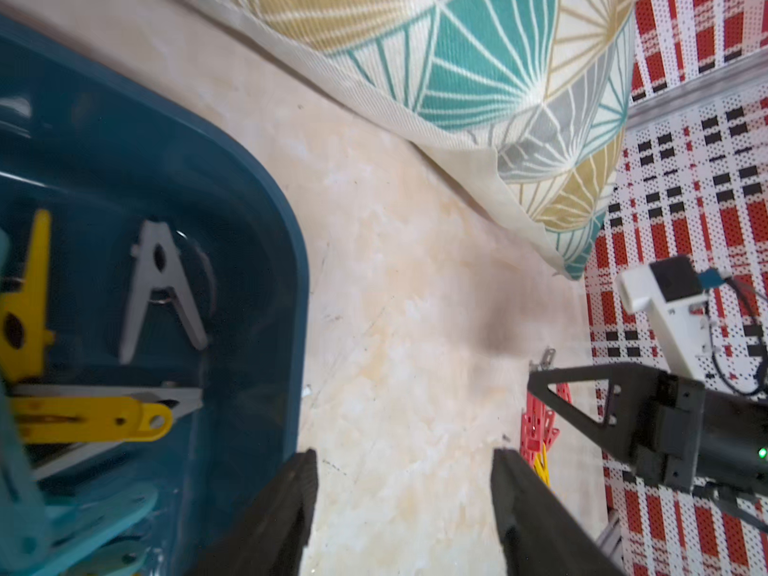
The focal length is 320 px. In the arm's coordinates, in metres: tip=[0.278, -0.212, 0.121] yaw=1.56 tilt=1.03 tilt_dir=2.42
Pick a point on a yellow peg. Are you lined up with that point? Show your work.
Yellow peg: pixel (18, 337)
Where the gripper would land, going straight down: (247, 426)
Offset right in the image: about -0.084 m
Offset up in the image: about 0.037 m
Image right, in the arm's axes = (cos(yaw), sin(yaw)) = (cos(1.56), sin(1.56)) = (0.011, 1.000)
Image up, in the arm's axes = (-sin(yaw), cos(yaw)) = (-1.000, 0.011)
Move = offset right * image right + offset up * image up = -0.084 * (0.011, 1.000) + 0.037 * (-1.000, 0.011) = (-0.038, -0.084) m
Target = tip + move = (0.278, -0.212) + (-0.038, -0.084) = (0.240, -0.296) m
Distance to move = sqrt((-0.038)^2 + (-0.084)^2) = 0.092 m
Lined up (within 0.02 m)? 0.092 >= 0.02, so no
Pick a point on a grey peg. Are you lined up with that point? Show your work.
Grey peg: pixel (159, 270)
Where the gripper would land, going straight down: (247, 426)
Offset right in the image: about -0.050 m
Offset up in the image: about 0.065 m
Image right, in the arm's axes = (cos(yaw), sin(yaw)) = (cos(1.56), sin(1.56)) = (0.011, 1.000)
Image up, in the arm's axes = (-sin(yaw), cos(yaw)) = (-1.000, 0.011)
Move = offset right * image right + offset up * image up = -0.050 * (0.011, 1.000) + 0.065 * (-1.000, 0.011) = (-0.066, -0.049) m
Target = tip + move = (0.278, -0.212) + (-0.066, -0.049) = (0.212, -0.261) m
Distance to move = sqrt((-0.066)^2 + (-0.049)^2) = 0.082 m
Lined up (within 0.02 m)? 0.082 >= 0.02, so no
